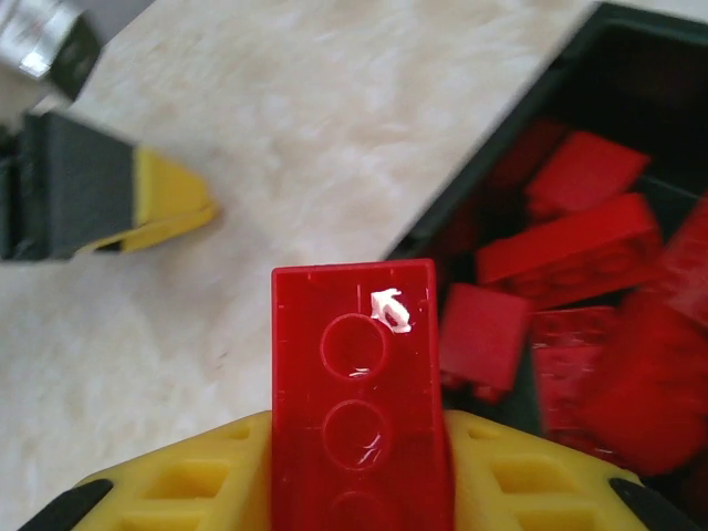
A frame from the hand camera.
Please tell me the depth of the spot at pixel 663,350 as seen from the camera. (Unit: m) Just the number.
0.144

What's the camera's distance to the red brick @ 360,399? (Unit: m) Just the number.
0.081

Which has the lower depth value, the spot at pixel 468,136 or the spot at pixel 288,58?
spot at pixel 468,136

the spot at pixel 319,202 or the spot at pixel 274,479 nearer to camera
spot at pixel 274,479

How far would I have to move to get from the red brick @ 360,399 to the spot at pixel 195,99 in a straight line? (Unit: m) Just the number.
0.348

